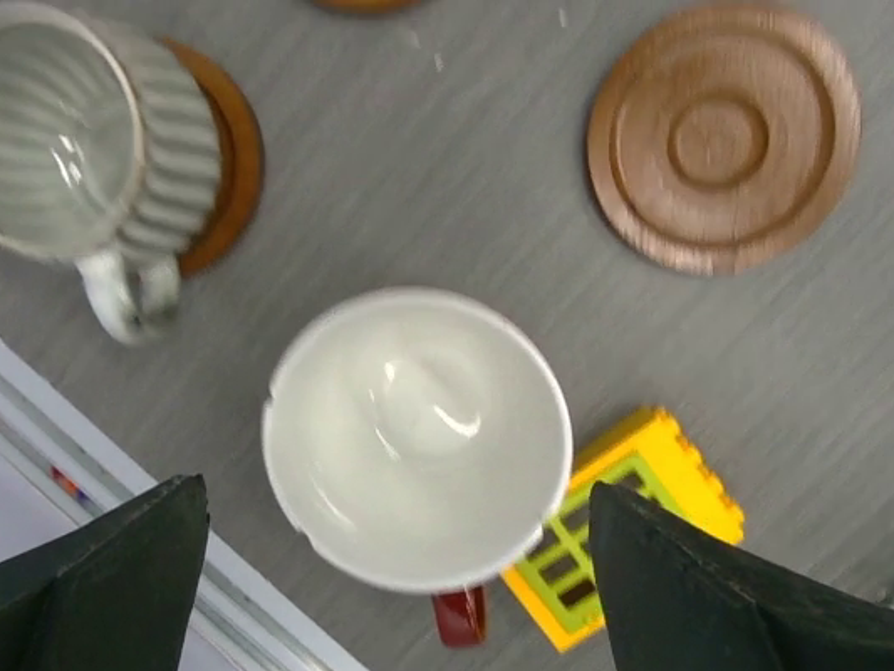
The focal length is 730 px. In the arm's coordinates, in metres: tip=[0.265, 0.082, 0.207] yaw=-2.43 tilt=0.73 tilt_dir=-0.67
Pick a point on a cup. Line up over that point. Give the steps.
Cup: pixel (415, 410)
Going straight down, the gripper lands at: (467, 385)
Gap right in the image ≈ -0.025 m
Gap up in the image ≈ -0.013 m
Image right, in the arm's axes = (cos(yaw), sin(yaw)) = (cos(-2.43), sin(-2.43)) = (-0.757, -0.653)
Image up, in the arm's axes = (-sin(yaw), cos(yaw)) = (0.653, -0.757)
Move = gap right × image right + gap up × image up = -0.025 × (-0.757, -0.653) + (-0.013) × (0.653, -0.757) = (0.010, 0.026) m
New position = tip + move = (0.265, 0.082) + (0.010, 0.026) = (0.275, 0.108) m
Length of the move = √(0.010² + 0.026²) = 0.028 m
Lined up before the move (within 0.02 m)? 0.028 ≥ 0.02, so no
